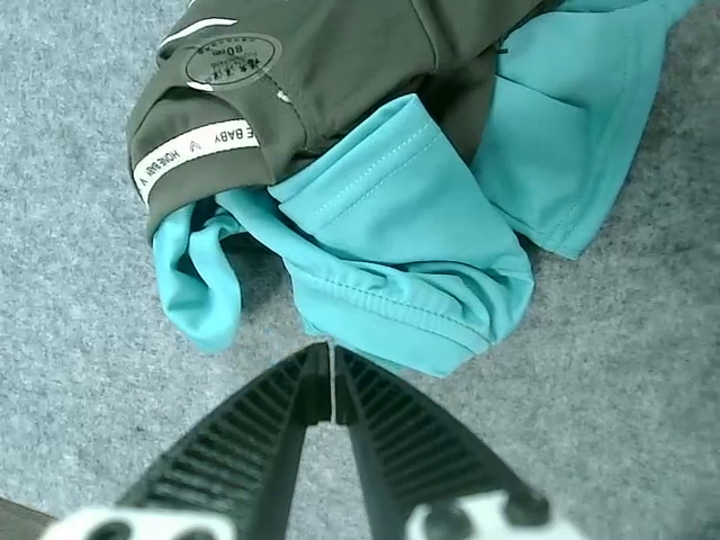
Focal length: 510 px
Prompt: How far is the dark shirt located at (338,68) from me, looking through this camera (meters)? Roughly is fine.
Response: 0.19

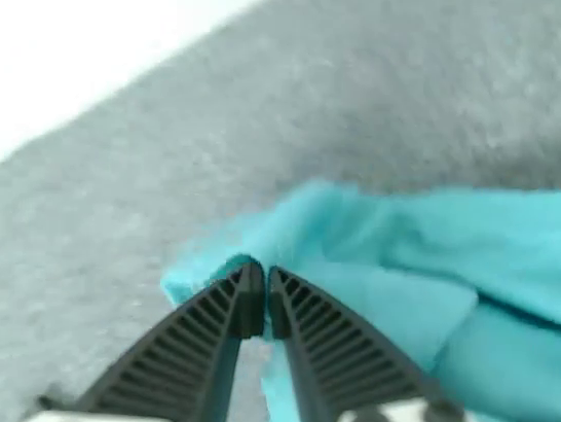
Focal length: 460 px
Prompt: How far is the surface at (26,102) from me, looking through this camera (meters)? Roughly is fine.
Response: 0.37

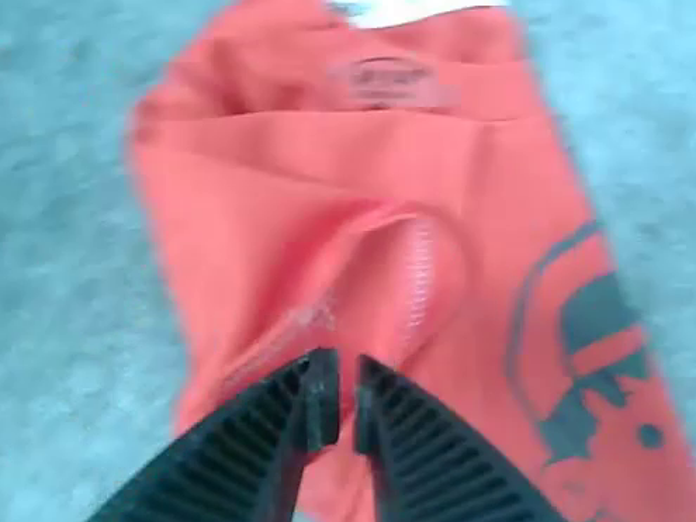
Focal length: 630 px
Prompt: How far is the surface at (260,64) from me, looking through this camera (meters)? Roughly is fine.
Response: 0.17

